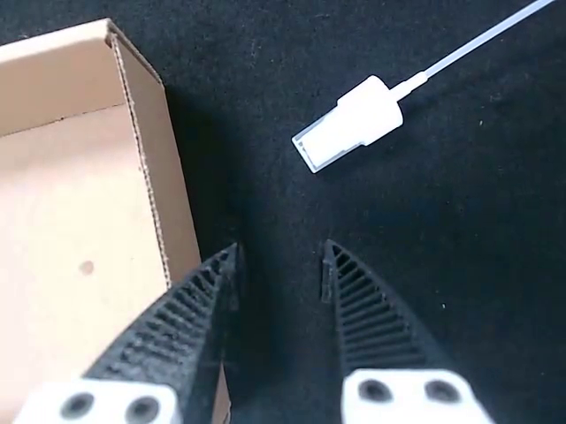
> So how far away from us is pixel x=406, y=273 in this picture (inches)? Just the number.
6.8
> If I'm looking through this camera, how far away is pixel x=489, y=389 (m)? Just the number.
0.163
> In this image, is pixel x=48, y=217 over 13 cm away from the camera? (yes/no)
yes
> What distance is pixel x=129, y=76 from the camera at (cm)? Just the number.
13.5
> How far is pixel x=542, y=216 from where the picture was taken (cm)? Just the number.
16.9
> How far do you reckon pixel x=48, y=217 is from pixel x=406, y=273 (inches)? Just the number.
6.4
